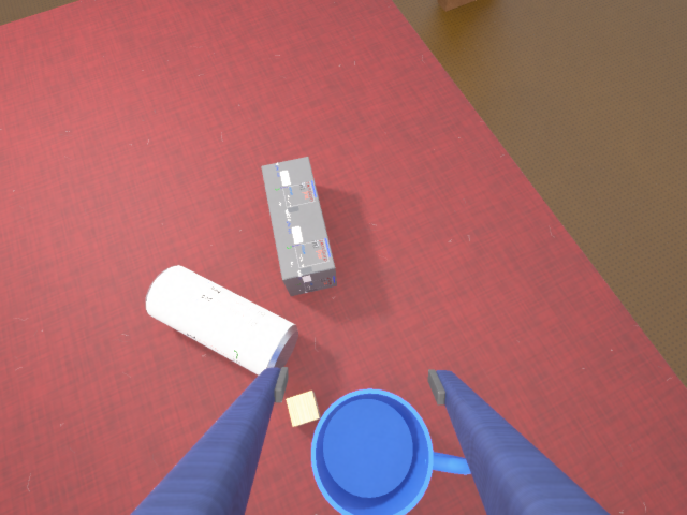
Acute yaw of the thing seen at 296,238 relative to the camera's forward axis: 10 degrees
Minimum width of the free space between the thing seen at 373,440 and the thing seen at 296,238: 4.2 inches
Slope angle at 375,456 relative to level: 0 degrees
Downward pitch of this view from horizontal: 68 degrees
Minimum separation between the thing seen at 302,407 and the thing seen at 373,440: 0.2 inches
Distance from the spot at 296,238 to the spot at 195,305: 4.1 inches
